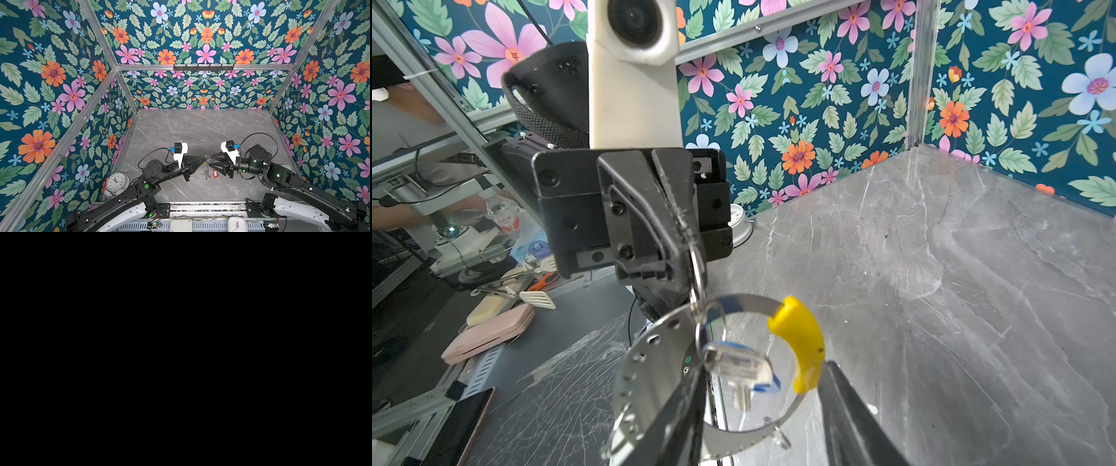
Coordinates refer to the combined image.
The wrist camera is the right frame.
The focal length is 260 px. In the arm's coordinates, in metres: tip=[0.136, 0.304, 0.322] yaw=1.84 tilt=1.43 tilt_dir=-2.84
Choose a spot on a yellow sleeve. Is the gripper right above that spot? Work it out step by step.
Yellow sleeve: at (799, 343)
Where the gripper would land: (758, 373)
Gap right in the image ≈ 0.015 m
Gap up in the image ≈ 0.014 m
Image right, in the arm's axes = (cos(yaw), sin(yaw)) = (cos(1.84), sin(1.84)) = (-0.266, 0.964)
Image up, in the arm's axes = (-sin(yaw), cos(yaw)) = (-0.964, -0.266)
Move = gap right × image right + gap up × image up = 0.015 × (-0.266, 0.964) + 0.014 × (-0.964, -0.266) = (-0.017, 0.011) m
Target = tip + move = (0.136, 0.304) + (-0.017, 0.011) = (0.119, 0.315) m
Length of the move = √((-0.017)² + 0.011²) = 0.02025 m
Lined up (within 0.02 m)? 0.02025 ≥ 0.02, so no
